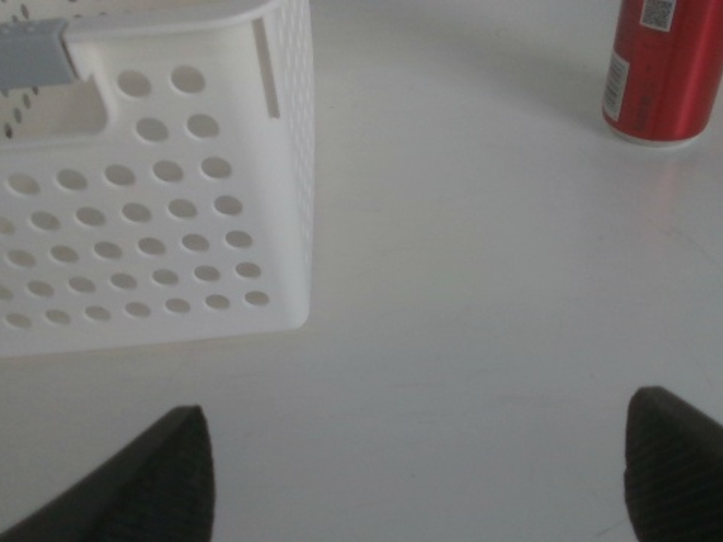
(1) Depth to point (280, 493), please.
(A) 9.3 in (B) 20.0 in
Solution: (A) 9.3 in
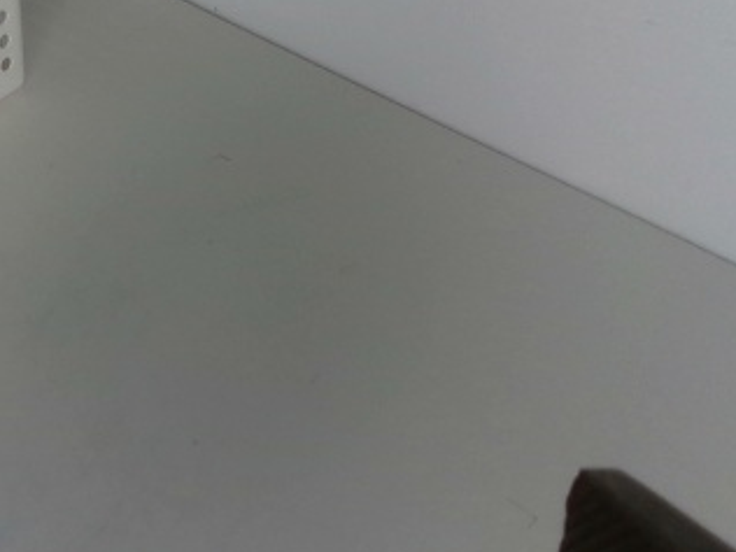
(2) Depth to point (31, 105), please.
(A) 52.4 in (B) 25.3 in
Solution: (B) 25.3 in
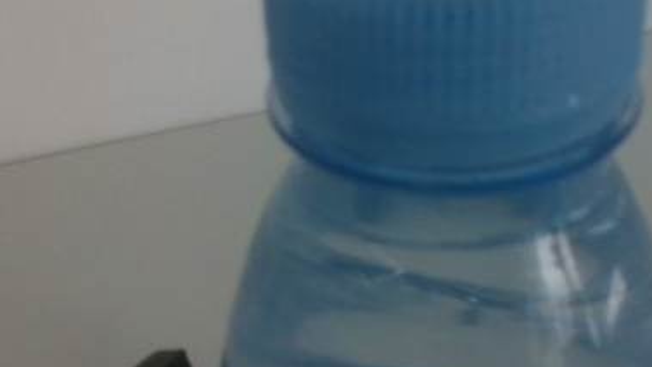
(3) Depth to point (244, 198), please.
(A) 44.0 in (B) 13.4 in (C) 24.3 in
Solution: (B) 13.4 in
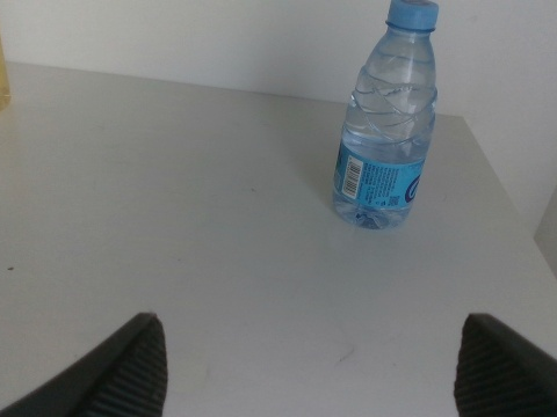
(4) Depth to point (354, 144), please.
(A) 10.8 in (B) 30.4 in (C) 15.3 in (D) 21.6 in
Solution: (C) 15.3 in
